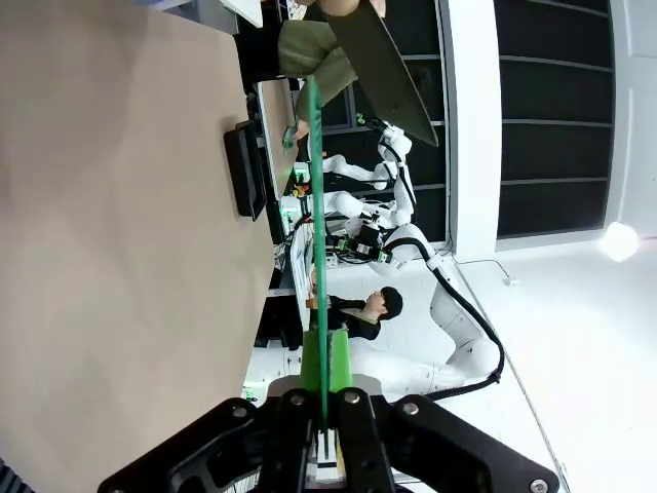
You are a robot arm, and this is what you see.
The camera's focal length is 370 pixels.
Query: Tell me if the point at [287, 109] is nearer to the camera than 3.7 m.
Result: Yes.
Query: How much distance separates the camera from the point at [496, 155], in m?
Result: 4.417 m.
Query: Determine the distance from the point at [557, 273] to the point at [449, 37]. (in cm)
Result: 335.9 cm.
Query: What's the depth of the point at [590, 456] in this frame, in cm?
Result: 217.4 cm.
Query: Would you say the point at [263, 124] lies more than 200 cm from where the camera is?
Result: No.
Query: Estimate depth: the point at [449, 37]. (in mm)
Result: 3783 mm.
